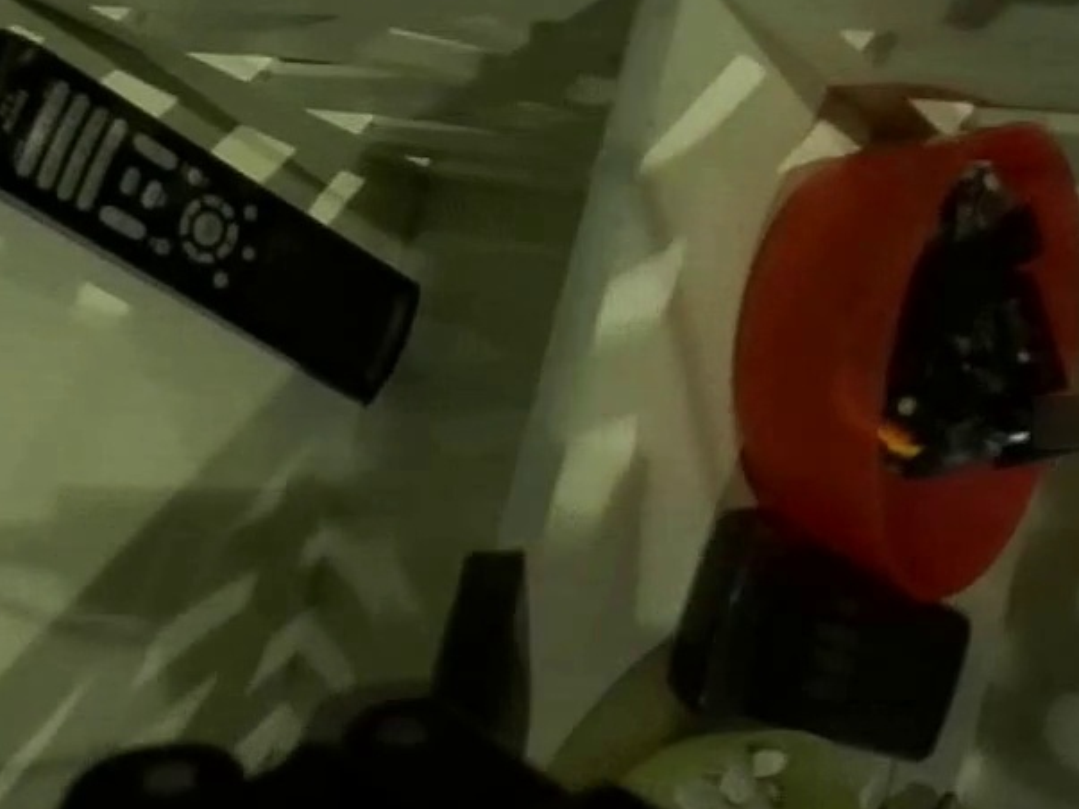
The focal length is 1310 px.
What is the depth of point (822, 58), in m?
0.306
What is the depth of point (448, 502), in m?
0.598
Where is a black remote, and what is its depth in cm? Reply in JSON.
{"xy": [29, 126], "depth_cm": 45.1}
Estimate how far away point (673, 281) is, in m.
0.290
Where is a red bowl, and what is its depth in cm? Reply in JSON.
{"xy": [920, 528], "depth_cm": 32.0}
